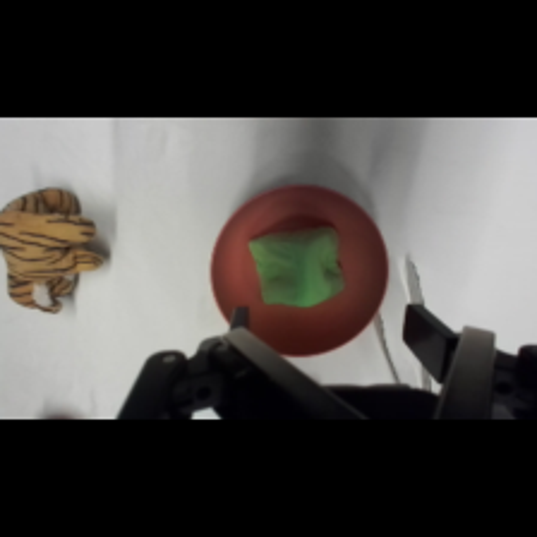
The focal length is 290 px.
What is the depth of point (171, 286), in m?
0.354
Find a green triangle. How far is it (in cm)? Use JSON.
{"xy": [296, 269], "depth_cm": 30.6}
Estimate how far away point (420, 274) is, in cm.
34.6
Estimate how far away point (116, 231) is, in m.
0.339
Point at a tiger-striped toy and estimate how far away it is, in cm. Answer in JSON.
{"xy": [49, 248], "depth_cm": 28.2}
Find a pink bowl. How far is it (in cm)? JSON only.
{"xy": [245, 233], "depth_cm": 32.2}
